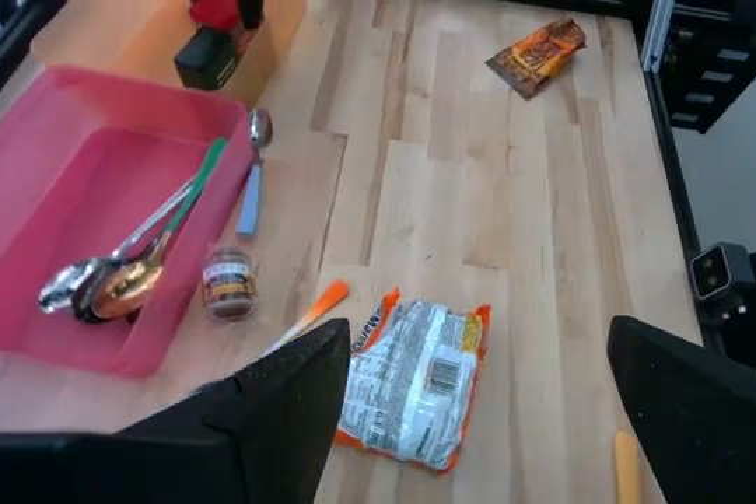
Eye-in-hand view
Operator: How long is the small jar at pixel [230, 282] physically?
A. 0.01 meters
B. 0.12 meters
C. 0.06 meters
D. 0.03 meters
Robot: C. 0.06 meters
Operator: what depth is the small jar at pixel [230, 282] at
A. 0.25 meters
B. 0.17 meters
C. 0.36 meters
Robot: C. 0.36 meters
